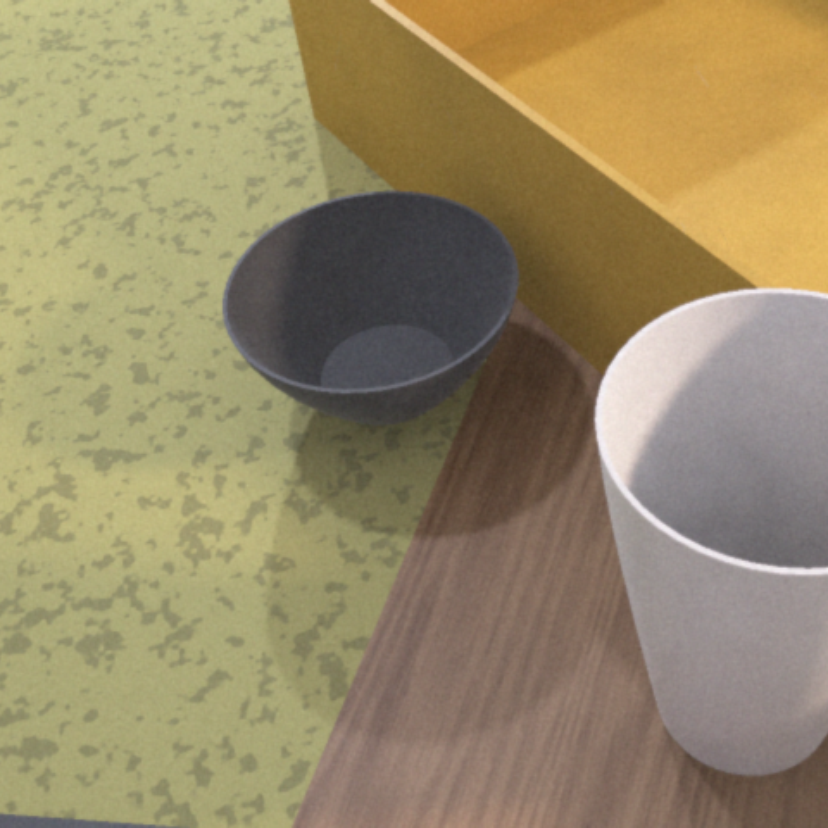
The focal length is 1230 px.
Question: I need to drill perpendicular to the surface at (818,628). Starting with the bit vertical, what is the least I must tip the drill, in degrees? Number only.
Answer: 83

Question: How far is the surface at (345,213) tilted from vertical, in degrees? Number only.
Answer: 17

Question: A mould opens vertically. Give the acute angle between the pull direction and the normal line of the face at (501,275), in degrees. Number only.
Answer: 68

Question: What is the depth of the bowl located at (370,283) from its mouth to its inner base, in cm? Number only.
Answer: 4.0

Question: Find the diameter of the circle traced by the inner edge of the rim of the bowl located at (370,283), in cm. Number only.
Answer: 9.0

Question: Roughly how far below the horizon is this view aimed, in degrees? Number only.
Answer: 47

